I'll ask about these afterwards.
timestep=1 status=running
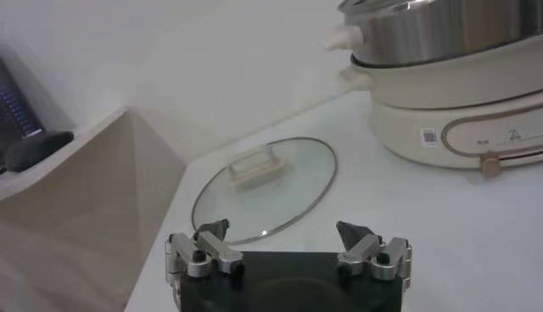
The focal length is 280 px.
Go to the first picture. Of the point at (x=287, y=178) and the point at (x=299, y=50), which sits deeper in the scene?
point at (x=299, y=50)
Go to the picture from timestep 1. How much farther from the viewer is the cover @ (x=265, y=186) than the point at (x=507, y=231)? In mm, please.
233
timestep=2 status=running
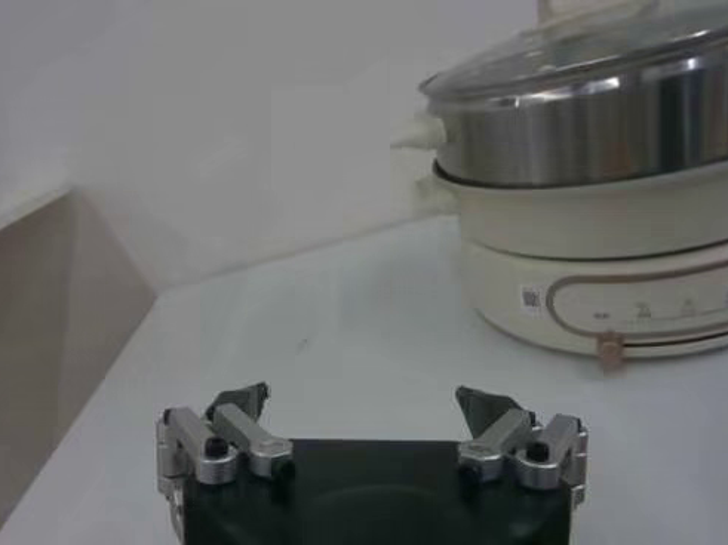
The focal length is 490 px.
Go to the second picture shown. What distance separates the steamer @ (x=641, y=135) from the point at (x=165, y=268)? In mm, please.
674
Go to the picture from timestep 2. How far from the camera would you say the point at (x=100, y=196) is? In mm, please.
706
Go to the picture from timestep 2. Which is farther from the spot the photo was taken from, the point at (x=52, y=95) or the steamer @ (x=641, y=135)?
point at (x=52, y=95)
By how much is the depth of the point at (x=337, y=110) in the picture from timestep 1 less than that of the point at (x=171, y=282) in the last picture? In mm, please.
145
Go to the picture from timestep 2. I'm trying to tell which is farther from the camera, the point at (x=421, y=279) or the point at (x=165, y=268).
point at (x=165, y=268)
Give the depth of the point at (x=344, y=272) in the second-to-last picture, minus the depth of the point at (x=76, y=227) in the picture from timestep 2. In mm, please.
-575
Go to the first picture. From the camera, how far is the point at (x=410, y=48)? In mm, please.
283
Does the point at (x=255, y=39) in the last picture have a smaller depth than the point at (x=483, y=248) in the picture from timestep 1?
No.
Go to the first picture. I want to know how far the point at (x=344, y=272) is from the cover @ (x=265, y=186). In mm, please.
350
